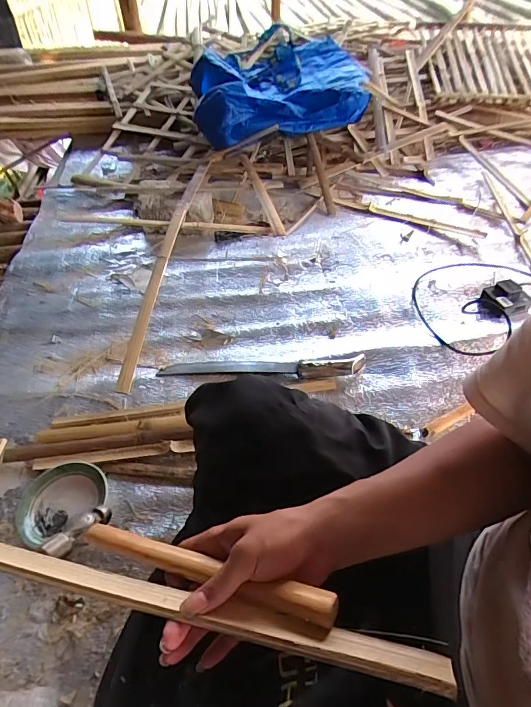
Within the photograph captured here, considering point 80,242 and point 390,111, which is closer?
point 80,242

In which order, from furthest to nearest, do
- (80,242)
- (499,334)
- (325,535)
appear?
(80,242) > (499,334) > (325,535)

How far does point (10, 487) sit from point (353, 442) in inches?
22.25

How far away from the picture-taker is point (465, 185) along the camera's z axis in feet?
4.038

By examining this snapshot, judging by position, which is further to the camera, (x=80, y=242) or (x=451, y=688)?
(x=80, y=242)

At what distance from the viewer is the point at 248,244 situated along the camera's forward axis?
43.01 inches

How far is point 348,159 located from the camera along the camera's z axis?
1302 millimetres

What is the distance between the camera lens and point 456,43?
4.975 feet

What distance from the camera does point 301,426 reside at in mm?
503

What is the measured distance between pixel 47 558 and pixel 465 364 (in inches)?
28.67

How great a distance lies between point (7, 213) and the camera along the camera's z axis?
1.213 meters

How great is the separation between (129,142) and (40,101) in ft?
1.338

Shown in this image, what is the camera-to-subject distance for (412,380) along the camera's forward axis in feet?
2.560

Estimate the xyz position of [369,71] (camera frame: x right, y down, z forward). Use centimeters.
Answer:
(34.5, -93.4, 137.1)

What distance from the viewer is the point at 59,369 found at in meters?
0.844

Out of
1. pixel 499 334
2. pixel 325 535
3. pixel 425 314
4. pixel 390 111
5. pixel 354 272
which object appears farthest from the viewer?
pixel 390 111

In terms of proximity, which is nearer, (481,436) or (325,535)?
(325,535)

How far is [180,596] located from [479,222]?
114.9 cm

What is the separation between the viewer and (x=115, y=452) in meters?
0.703

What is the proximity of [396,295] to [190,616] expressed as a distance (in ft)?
2.612

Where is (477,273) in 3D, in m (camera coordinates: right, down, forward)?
(0.486, -0.185, 0.952)

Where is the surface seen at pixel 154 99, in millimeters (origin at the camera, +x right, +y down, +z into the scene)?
(-388, -892, 1455)

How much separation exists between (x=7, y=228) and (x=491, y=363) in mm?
1339
